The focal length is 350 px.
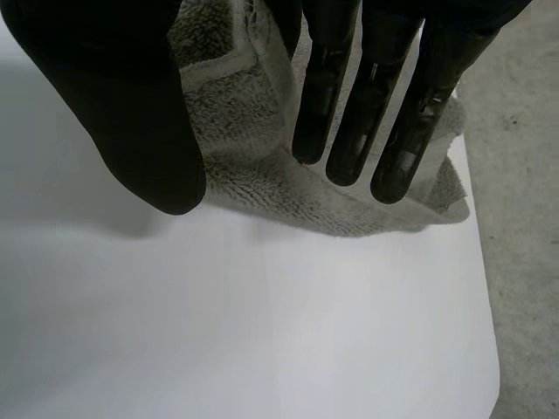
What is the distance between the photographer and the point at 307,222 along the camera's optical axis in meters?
0.214

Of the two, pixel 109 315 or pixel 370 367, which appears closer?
pixel 109 315

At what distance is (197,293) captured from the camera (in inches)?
6.19

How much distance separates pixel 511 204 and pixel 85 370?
64.9 centimetres

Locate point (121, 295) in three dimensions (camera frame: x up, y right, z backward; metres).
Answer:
(-0.035, -0.060, -0.134)

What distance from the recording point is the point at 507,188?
57.5 cm

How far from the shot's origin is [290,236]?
0.681 feet

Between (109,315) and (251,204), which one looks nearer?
(109,315)

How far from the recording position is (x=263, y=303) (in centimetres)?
18.6

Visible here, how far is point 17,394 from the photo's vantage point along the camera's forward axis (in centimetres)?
11.0

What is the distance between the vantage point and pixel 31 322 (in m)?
0.113

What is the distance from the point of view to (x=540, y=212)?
547 mm

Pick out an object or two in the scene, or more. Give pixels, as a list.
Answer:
- towel (254, 167)

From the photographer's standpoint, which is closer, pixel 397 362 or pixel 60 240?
pixel 60 240

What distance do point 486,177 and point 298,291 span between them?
1.750 feet

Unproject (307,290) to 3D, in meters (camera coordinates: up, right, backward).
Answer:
(-0.052, 0.019, -0.215)

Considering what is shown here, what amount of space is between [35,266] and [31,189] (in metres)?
0.026

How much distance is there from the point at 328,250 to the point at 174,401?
13.2cm
